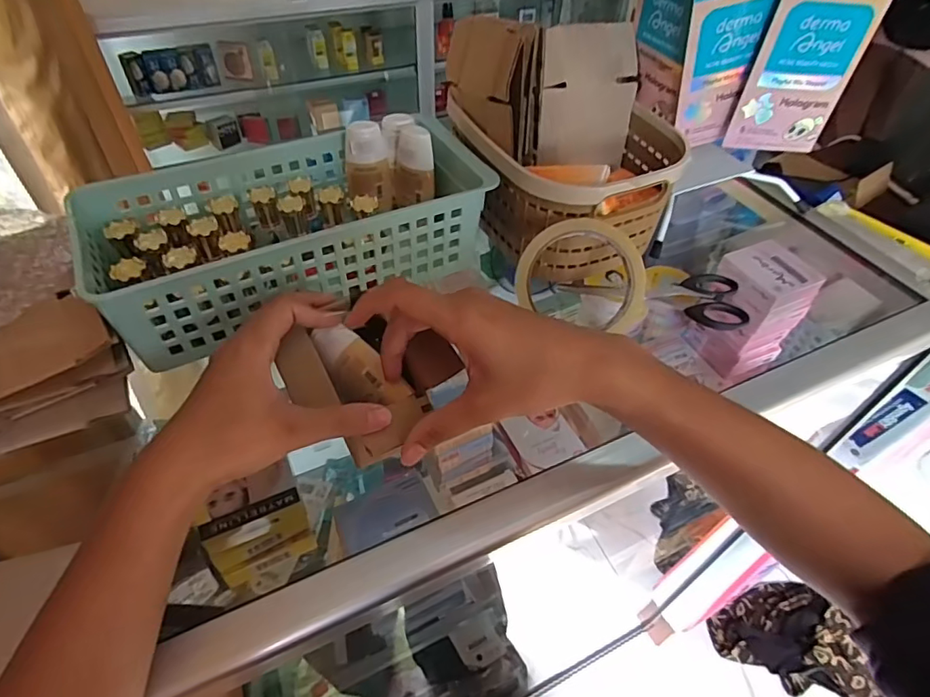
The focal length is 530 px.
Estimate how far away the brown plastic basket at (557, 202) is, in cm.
46.1
